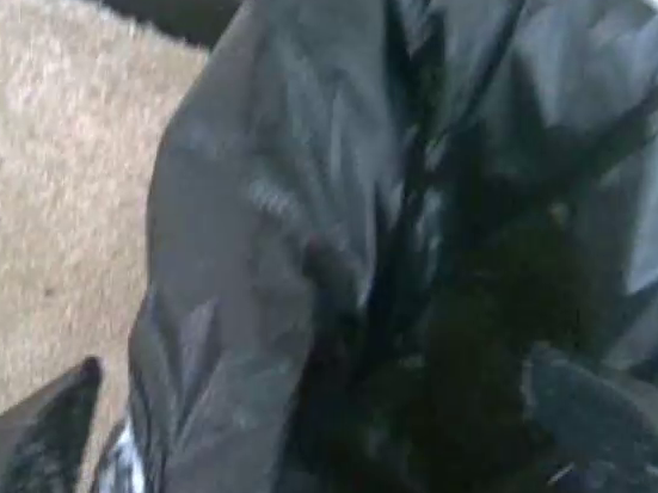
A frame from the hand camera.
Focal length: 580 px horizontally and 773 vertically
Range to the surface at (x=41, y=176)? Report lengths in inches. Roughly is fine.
16 in
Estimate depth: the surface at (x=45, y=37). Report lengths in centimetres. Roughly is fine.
44 cm
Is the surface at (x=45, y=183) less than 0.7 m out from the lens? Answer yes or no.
yes
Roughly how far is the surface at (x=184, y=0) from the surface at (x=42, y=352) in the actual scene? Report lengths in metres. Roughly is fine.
0.24 m
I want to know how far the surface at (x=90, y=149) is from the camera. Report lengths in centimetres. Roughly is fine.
42 cm
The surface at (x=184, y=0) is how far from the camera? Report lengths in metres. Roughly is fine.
0.48 m
